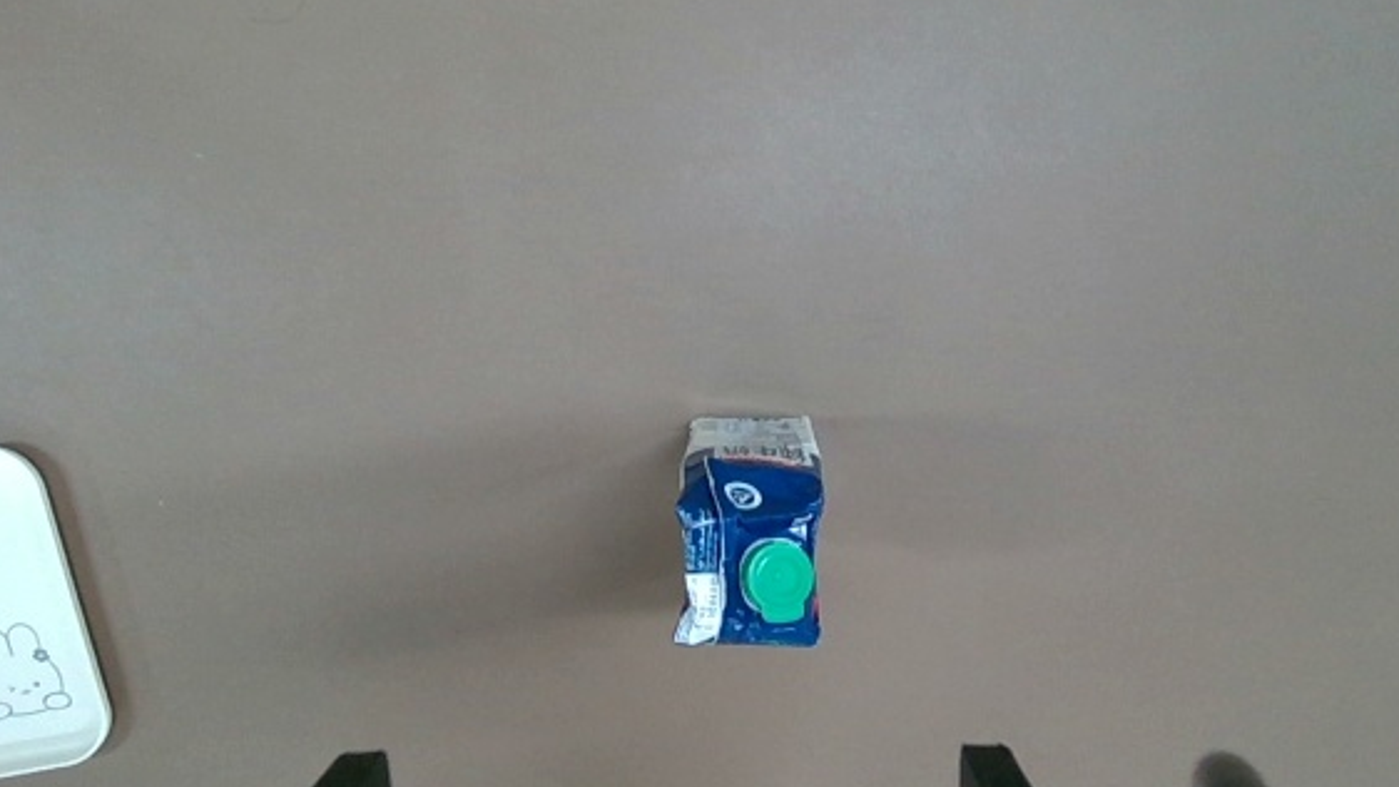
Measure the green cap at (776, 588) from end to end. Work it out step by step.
Actual size ~ 3.5 cm
Edges: (776, 541), (776, 623)
Size in pixels = 623 - 541 = 82 px
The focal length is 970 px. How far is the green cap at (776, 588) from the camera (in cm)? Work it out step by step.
Depth = focal length * actual size / size in pixels = 970 * 3.5 / 82 = 41.4 cm
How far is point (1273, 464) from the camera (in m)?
0.62
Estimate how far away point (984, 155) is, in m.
0.59
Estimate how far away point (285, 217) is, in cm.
59.4
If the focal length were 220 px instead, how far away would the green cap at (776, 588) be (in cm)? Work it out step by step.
Depth = focal length * actual size / size in pixels = 220 * 3.5 / 82 = 9.4 cm
